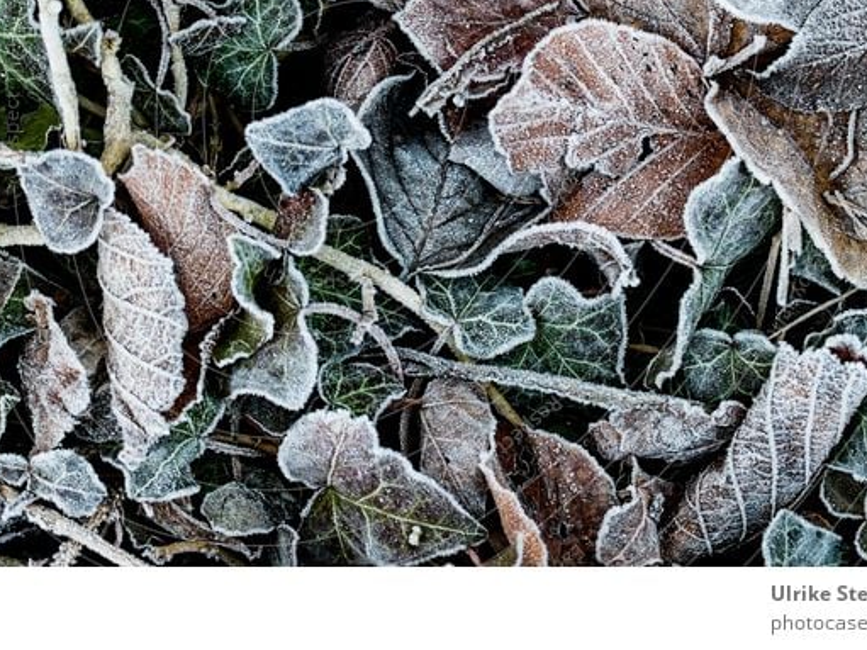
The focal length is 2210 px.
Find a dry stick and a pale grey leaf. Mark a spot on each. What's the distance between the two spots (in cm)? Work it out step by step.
Dry stick: at (50, 2), depth ≈ 51.9 cm
Pale grey leaf: at (141, 333), depth ≈ 52.3 cm
Difference in the image plane ≈ 8.1 cm
Depth difference = 52.3 - 51.9 = 0.4 cm
Distance = sqrt(difference in the image plane^2 + depth difference^2) = sqrt(8.1^2 + 0.4^2) = 8.1 cm
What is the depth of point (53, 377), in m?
0.535
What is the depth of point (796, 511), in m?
0.554
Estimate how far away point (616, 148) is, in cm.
53.6
